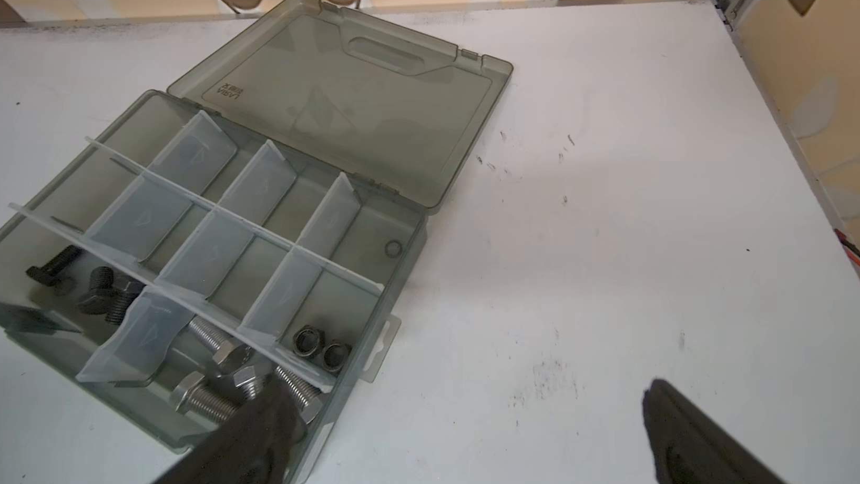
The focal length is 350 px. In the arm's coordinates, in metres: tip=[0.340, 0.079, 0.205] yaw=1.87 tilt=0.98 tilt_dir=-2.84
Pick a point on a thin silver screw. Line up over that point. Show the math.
Thin silver screw: at (192, 396)
Where the gripper would land: (465, 406)
Gap right in the image ≈ -0.191 m
Gap up in the image ≈ 0.006 m
Image right, in the arm's axes = (cos(yaw), sin(yaw)) = (cos(1.87), sin(1.87)) = (-0.295, 0.956)
Image up, in the arm's axes = (-sin(yaw), cos(yaw)) = (-0.956, -0.295)
Move = gap right * image right + gap up * image up = -0.191 * (-0.295, 0.956) + 0.006 * (-0.956, -0.295) = (0.051, -0.184) m
New position = tip + move = (0.340, 0.079) + (0.051, -0.184) = (0.391, -0.105) m
Distance to move = sqrt(0.051^2 + (-0.184)^2) = 0.191 m
Lined up already (within 0.02 m)? 0.191 >= 0.02, so no
